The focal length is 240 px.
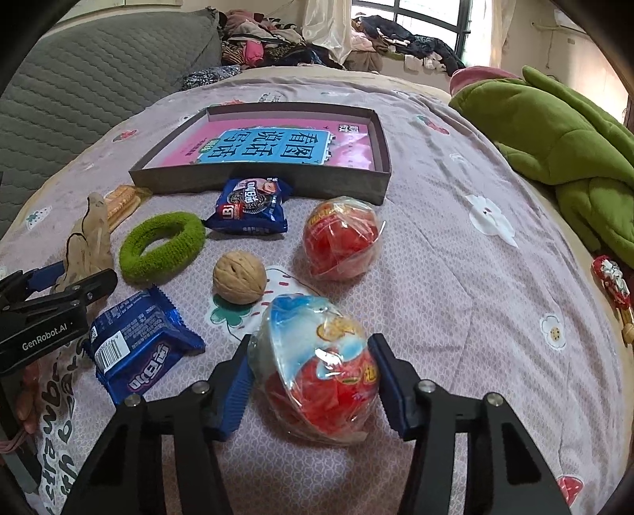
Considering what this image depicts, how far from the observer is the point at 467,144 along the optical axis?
14.25 inches

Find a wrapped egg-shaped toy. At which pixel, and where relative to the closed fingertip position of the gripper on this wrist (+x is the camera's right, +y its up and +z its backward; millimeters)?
(317, 368), offset (0, 5, 50)

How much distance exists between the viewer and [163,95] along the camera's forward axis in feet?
2.306

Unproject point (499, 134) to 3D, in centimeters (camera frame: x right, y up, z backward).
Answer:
(46.1, 35.5, -39.6)

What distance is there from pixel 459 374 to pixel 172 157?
15.72 inches

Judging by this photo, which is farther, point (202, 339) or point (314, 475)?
point (202, 339)

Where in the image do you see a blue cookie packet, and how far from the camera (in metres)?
(251,206), 0.178 metres

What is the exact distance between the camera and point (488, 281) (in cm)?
16.4

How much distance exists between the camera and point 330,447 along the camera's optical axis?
0.095 m

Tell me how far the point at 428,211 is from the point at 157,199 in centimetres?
29.3

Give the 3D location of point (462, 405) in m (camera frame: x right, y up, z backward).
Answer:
(0.051, -0.044, -0.064)

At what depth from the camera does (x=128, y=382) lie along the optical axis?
8.9 centimetres

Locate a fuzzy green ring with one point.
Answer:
(162,246)

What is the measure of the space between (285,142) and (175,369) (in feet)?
0.962

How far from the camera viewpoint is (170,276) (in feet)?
0.514

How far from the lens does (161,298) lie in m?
0.135

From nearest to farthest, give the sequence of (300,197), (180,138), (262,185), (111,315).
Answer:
(111,315) → (262,185) → (300,197) → (180,138)

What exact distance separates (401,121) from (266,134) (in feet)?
0.874

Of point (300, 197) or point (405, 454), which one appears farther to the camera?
point (300, 197)

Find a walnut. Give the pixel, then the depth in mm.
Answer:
[238,283], 132 mm

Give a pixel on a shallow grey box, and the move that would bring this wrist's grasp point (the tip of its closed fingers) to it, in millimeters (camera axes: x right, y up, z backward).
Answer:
[264,173], offset (-48, 132, -78)

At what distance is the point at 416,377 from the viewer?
7.9 centimetres

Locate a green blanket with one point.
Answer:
(555, 138)
